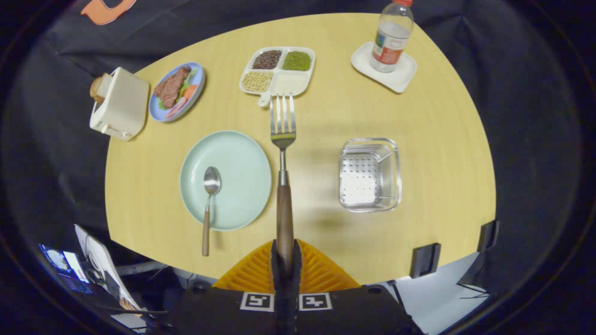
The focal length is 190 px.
Operator: Report the point-to-point distance between the spot at (264, 86) and the spot at (240, 200).
A. 72 mm
B. 274 mm
C. 141 mm
D. 37 mm
Robot: B
Operator: Say the depth of the spot at (229, 237).
A. 342 mm
B. 664 mm
C. 1289 mm
D. 176 mm
Robot: A
Operator: What's the depth of the spot at (314, 105) in this frame?
A. 1639 mm
B. 364 mm
C. 773 mm
D. 3477 mm
Robot: B
Operator: Tell me if the spot at (379, 131) is nearer to the camera than 100 mm.
A. Yes
B. No
Robot: B
